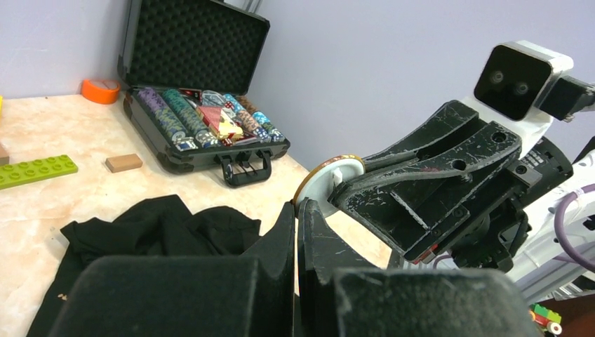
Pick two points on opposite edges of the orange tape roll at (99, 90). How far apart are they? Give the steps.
True size ≈ 4.7 cm
Opposite edges: (99, 103), (100, 80)
Size in the image = √((100 - 99)² + (103 - 80)²) = 23 px
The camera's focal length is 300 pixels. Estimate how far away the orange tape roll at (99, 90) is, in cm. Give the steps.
Depth = focal length × true size / size in the image = 300 × 4.7 / 23 = 61.3 cm
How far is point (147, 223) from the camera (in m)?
0.385
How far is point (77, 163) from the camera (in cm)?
46.9
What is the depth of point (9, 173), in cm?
39.4
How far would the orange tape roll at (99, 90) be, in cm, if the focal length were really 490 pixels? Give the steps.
Depth = focal length × true size / size in the image = 490 × 4.7 / 23 = 100.1 cm
